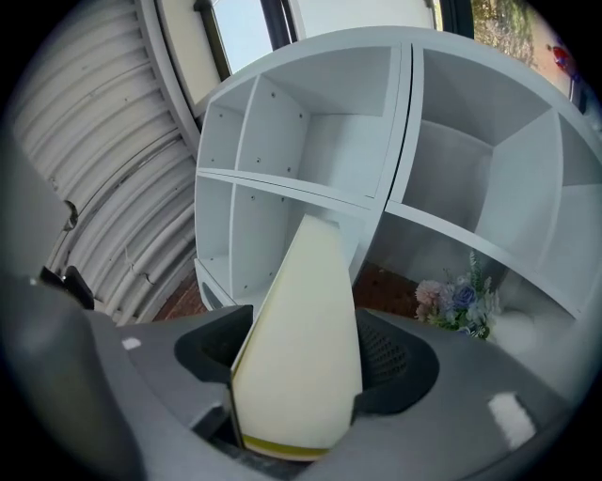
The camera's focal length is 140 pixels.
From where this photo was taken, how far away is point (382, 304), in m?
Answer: 0.718 m
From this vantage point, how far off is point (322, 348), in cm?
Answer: 6.5 cm
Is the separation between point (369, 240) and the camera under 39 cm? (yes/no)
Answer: Yes
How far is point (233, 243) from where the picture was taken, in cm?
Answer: 35.9 cm
